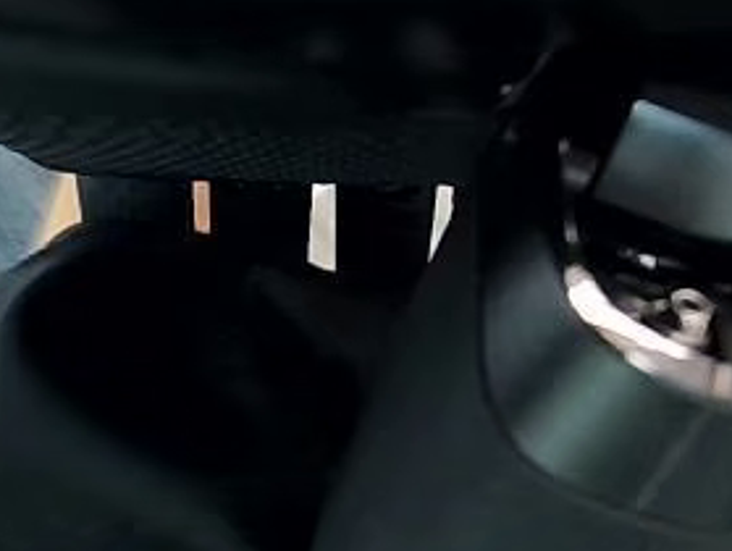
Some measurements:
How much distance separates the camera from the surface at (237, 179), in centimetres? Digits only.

7.7

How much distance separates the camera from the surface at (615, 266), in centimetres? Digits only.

5.9

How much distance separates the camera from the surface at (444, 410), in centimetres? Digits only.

6.2

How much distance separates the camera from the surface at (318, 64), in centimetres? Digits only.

5.7

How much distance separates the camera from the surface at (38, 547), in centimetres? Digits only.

8.5

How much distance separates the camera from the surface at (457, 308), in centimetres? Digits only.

6.2

